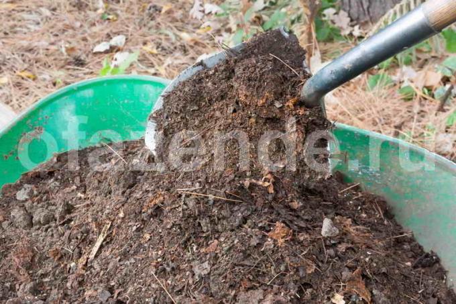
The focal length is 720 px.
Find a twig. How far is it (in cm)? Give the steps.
Pixel: (211, 196)
Edge pixels: (180, 191), (243, 201)
Apparent span = sqrt((243 - 180)^2 + (201 - 191)^2) = 64 px
True span ≈ 8.7 cm
Depth = focal length * true span / apparent span = 720 * 8.7 / 64 = 97.9 cm
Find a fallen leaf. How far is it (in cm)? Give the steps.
Pixel: (427, 79)
Edge pixels: (413, 80), (441, 77)
Apparent span = sqrt((441 - 413)^2 + (80 - 77)^2) = 28 px
True span ≈ 5.9 cm
Depth = focal length * true span / apparent span = 720 * 5.9 / 28 = 151.7 cm
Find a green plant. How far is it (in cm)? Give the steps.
Pixel: (119, 68)
Edge pixels: (98, 73), (139, 55)
Apparent span = sqrt((139 - 98)^2 + (73 - 55)^2) = 45 px
True span ≈ 9.8 cm
Depth = focal length * true span / apparent span = 720 * 9.8 / 45 = 156.8 cm
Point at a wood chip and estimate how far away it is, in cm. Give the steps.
Pixel: (99, 241)
Edge pixels: (88, 261), (110, 221)
Apparent span = sqrt((110 - 88)^2 + (261 - 221)^2) = 46 px
True span ≈ 6.3 cm
Depth = focal length * true span / apparent span = 720 * 6.3 / 46 = 98.6 cm
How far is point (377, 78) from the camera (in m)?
1.544
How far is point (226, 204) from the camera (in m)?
0.974
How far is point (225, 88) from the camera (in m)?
1.052
